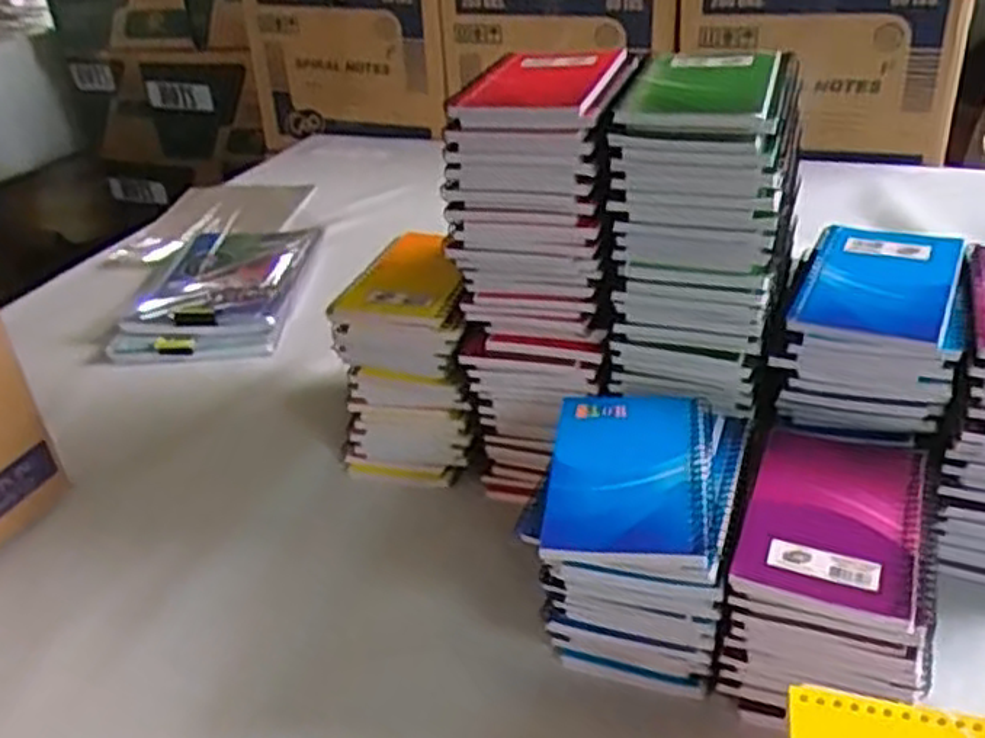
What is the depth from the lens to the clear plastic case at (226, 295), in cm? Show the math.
Edges: (106, 355), (322, 228)
Actual size parallel to the image plane: about 26.2 cm
Size in pixels = sqrt((322 - 106)^2 + (355 - 228)^2) = 251 px
Focal length: about 900 px
Depth = focal length * actual size / size in pixels = 900 * 26.2 / 251 = 93.9 cm
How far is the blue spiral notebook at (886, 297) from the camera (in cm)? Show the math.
Edges: (785, 318), (955, 335)
Actual size parallel to the image plane: about 10.2 cm
Size in pixels = sqrt((955 - 785)^2 + (335 - 318)^2) = 171 px
Depth = focal length * actual size / size in pixels = 900 * 10.2 / 171 = 53.7 cm
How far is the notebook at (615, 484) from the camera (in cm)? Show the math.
Edges: (625, 397), (625, 565)
Actual size parallel to the image plane: about 9.1 cm
Size in pixels = 565 - 397 = 168 px
Depth = focal length * actual size / size in pixels = 900 * 9.1 / 168 = 48.8 cm
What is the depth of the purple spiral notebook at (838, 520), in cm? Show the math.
Edges: (748, 500), (923, 548)
Actual size parallel to the image plane: about 9.4 cm
Size in pixels = sqrt((923 - 748)^2 + (548 - 500)^2) = 181 px
Depth = focal length * actual size / size in pixels = 900 * 9.4 / 181 = 46.7 cm
